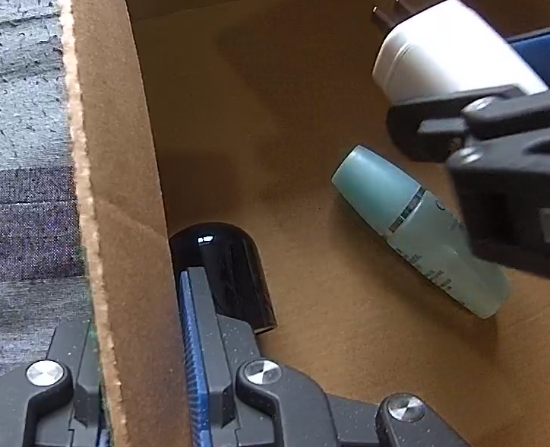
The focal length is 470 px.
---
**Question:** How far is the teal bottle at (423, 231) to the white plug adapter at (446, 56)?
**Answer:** 2.6 in

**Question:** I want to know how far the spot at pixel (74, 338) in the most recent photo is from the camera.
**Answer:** 3.4 in

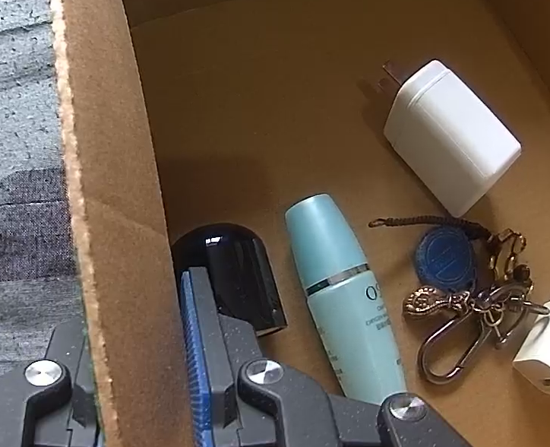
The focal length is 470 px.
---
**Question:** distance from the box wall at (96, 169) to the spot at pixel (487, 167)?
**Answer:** 5.2 in

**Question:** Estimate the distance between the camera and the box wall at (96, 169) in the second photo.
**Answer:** 3.4 in

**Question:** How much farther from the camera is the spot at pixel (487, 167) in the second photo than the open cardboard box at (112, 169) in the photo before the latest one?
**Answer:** 2.6 in

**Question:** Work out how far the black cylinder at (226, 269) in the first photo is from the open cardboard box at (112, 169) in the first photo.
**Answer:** 2.9 in

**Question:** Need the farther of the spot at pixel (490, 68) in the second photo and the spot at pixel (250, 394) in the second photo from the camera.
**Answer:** the spot at pixel (490, 68) in the second photo

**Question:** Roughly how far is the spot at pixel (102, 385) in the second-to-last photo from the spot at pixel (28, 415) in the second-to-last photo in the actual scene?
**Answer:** 0.5 in

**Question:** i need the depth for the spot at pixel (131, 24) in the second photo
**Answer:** 8.8 in

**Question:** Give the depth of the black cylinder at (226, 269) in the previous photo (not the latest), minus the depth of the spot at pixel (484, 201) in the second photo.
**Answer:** -1.5 in

